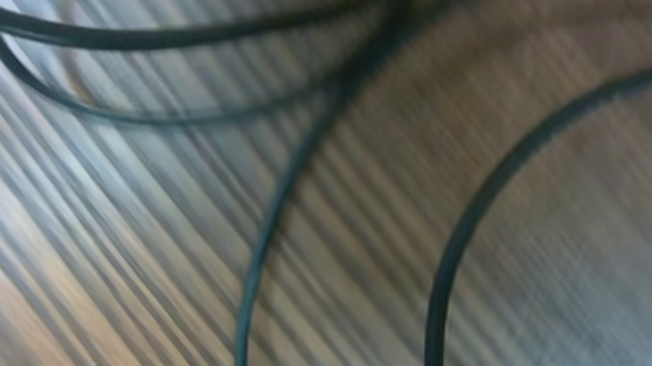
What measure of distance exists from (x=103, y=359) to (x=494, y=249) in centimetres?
12.1

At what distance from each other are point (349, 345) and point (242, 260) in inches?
1.45

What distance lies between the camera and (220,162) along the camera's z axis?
0.13 m

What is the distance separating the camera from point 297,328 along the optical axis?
134mm

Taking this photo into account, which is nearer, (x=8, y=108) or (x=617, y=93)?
(x=617, y=93)

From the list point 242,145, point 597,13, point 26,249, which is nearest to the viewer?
point 597,13

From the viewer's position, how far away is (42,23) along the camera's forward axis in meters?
0.14

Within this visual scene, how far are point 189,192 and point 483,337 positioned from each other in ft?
0.28

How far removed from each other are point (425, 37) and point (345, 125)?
27mm

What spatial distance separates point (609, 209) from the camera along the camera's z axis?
114 mm

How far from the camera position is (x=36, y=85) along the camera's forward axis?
0.454ft

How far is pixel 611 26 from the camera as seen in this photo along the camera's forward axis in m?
0.11

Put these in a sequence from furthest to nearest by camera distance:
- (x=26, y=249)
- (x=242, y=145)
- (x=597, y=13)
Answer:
(x=26, y=249), (x=242, y=145), (x=597, y=13)

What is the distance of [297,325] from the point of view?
0.13 metres

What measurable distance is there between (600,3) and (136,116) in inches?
4.43

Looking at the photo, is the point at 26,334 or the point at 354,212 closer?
the point at 354,212

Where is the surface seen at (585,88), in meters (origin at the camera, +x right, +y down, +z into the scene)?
(0.055, -0.020, 0.111)

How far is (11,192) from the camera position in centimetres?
14.7

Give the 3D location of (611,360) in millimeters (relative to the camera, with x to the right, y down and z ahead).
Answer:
(67, 42, 119)

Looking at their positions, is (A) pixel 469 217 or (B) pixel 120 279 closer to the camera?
(A) pixel 469 217

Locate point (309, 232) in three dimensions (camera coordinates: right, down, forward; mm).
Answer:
(-4, 13, 129)

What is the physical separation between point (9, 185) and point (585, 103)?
15.7 centimetres

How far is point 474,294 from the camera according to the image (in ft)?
0.40
